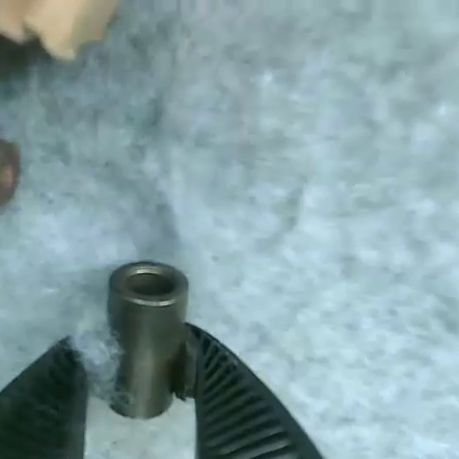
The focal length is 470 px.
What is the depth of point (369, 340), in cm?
12.5
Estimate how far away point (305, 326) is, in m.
0.12
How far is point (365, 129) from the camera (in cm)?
10.7
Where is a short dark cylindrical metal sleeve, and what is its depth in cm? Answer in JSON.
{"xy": [147, 301], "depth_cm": 10.1}
